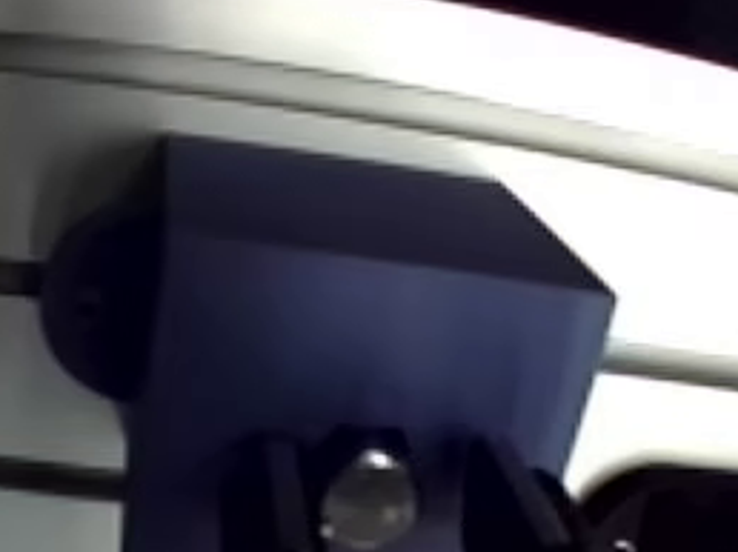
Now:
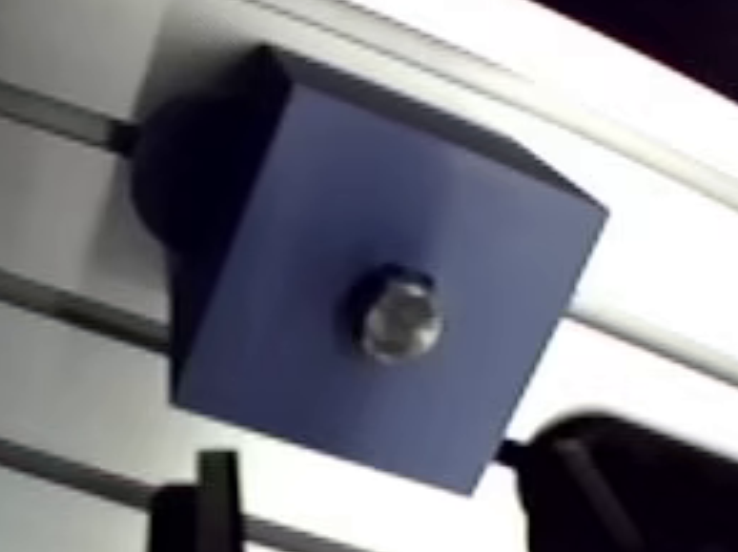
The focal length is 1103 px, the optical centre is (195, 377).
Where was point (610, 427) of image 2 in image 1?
[666, 479]
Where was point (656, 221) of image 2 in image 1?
[681, 238]
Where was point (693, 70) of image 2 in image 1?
[695, 46]
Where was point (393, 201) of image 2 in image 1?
[326, 352]
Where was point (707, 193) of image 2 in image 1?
out of view
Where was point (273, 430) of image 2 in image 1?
out of view
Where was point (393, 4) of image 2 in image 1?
[307, 51]
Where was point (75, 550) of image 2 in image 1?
out of view
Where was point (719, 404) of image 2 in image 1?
out of view
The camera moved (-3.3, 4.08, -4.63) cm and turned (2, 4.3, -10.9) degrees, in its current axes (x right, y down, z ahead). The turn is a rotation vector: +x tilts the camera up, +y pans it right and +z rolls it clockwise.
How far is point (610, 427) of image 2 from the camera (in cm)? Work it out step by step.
Match in image 1: (666, 479)
Lens distortion: too large to triangulate
Depth ~ 31.9 cm
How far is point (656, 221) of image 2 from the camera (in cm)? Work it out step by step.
Match in image 1: (681, 238)
Lens distortion: too large to triangulate
Depth ~ 29.5 cm
